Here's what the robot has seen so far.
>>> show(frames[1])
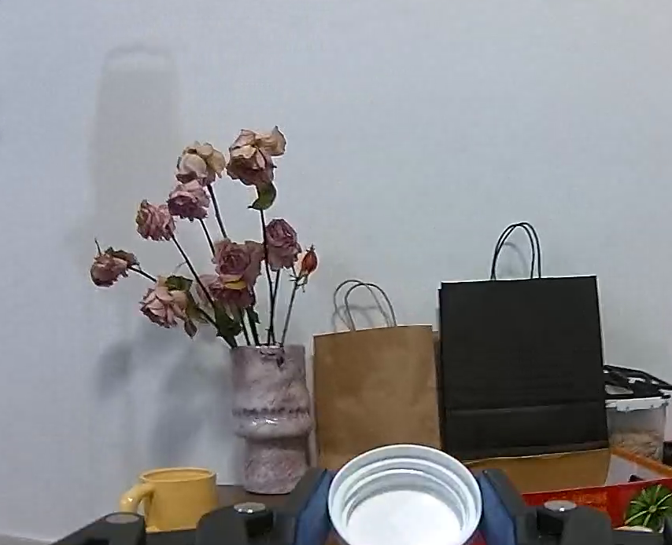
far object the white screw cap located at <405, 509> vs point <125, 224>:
Point <125, 224>
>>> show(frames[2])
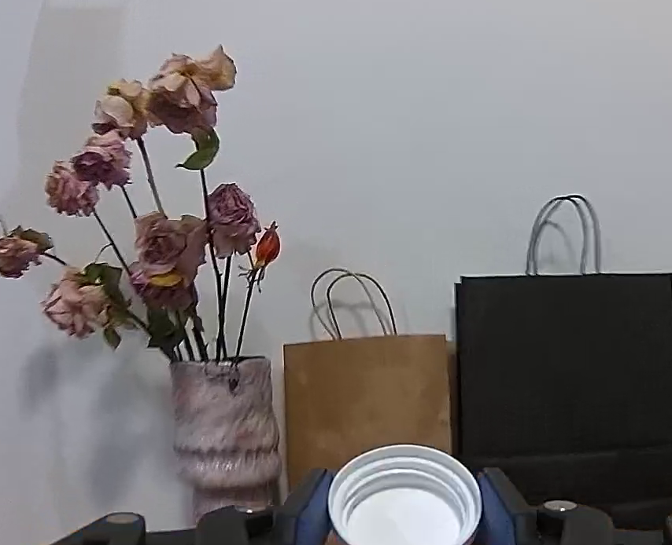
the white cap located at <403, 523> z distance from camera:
133 mm
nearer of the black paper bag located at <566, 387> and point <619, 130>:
The black paper bag located at <566, 387>
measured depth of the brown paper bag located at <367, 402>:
672 mm
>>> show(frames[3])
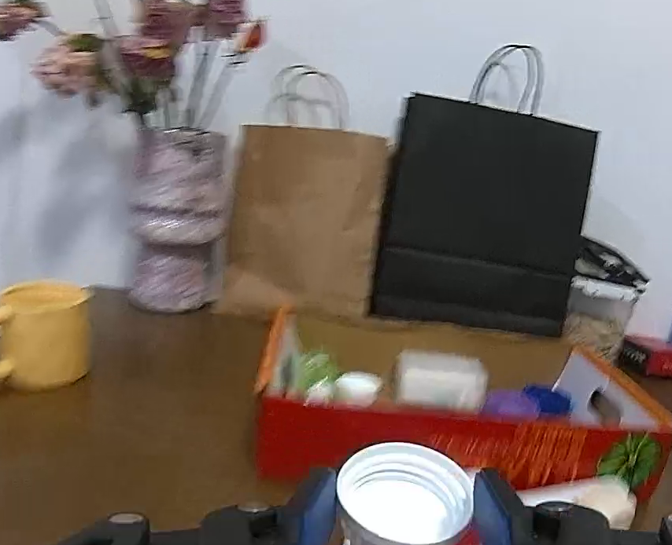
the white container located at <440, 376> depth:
557 mm
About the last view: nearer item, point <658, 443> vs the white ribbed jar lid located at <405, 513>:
The white ribbed jar lid located at <405, 513>
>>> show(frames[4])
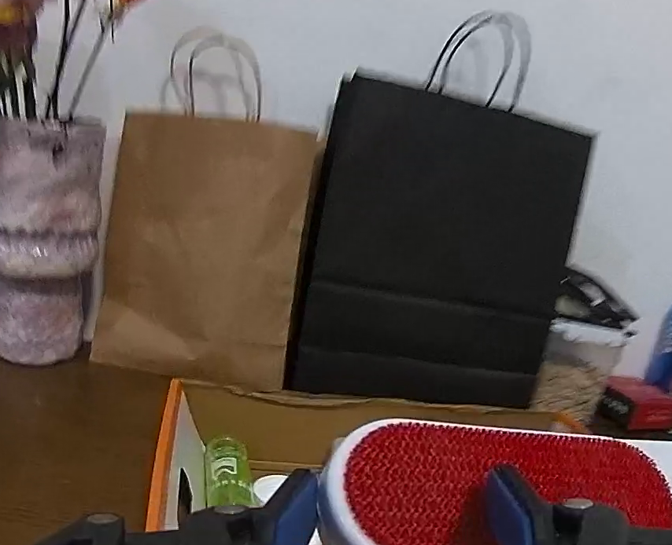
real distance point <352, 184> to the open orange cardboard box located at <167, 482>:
322 mm
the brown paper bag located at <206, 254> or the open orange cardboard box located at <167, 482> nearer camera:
The open orange cardboard box
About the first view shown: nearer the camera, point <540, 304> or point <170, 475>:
Point <170, 475>
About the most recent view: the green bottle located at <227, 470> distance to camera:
380 mm
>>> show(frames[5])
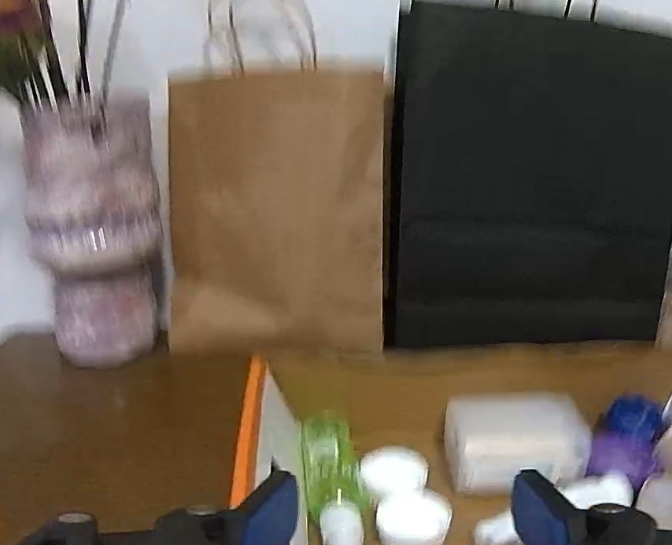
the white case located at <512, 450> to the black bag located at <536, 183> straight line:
239 mm
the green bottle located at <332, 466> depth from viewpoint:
326 mm
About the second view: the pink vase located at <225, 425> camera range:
637 mm
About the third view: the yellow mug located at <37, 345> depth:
479 mm
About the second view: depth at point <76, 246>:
834 mm
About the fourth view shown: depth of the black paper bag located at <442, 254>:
549 mm
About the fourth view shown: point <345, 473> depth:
140 mm
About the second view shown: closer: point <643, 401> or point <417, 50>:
Point <643, 401>
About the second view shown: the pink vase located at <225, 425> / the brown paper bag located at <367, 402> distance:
168 mm
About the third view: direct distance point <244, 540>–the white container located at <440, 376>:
487 mm
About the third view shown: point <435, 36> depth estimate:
780 mm
